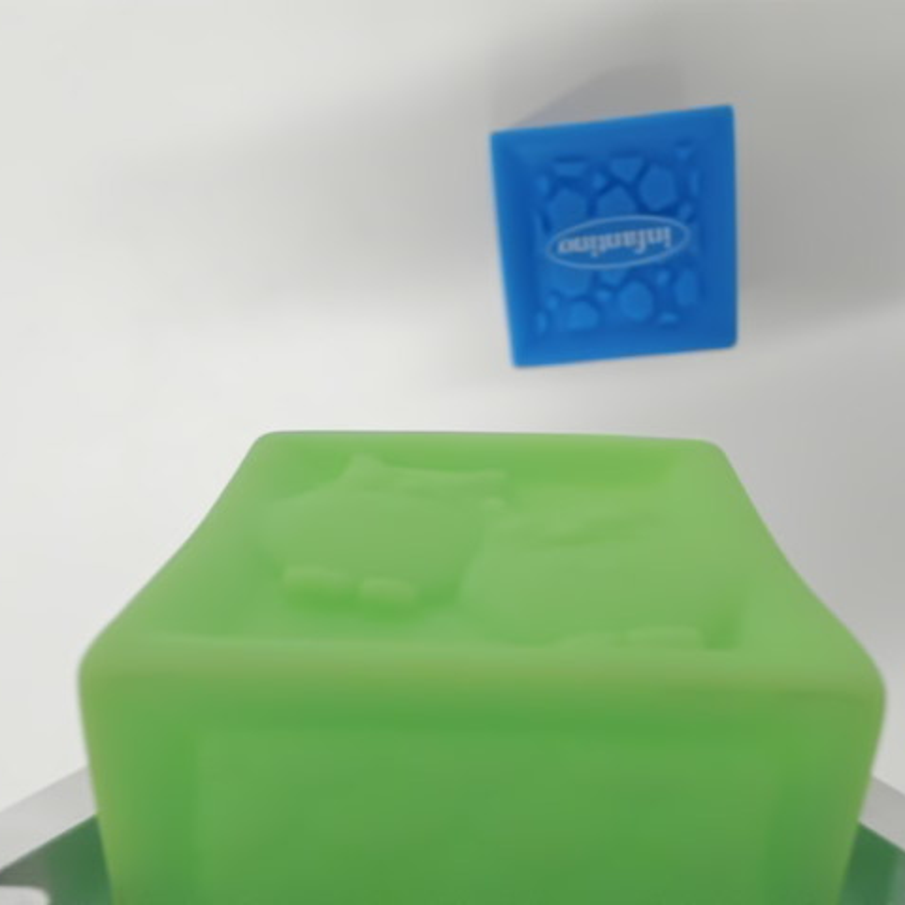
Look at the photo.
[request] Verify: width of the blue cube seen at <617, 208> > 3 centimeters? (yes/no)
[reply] Yes
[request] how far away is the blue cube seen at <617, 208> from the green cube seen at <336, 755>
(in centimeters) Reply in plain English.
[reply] Straight-line distance, the green cube seen at <336, 755> to the blue cube seen at <617, 208>: 17.4 centimeters.
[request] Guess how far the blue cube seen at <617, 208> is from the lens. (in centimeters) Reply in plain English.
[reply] Seen from the camera, the blue cube seen at <617, 208> lies at a depth of 21.9 centimeters.
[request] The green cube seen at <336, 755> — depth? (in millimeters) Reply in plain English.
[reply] The green cube seen at <336, 755> is at a depth of 69 millimeters.
